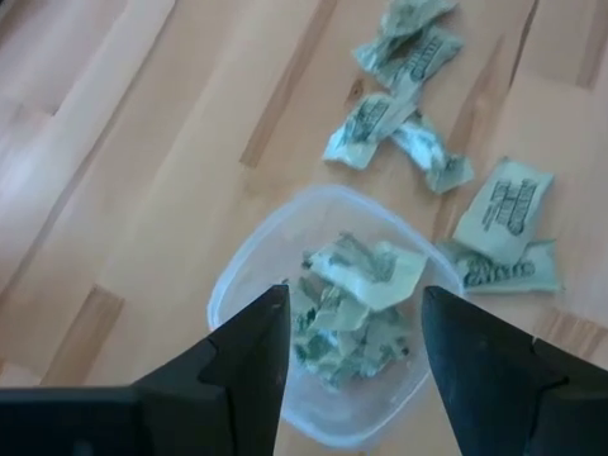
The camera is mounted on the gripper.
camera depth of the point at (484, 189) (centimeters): 21.1
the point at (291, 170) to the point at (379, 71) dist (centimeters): 7.6
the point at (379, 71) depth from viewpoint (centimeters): 23.4
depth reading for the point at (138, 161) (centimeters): 25.1
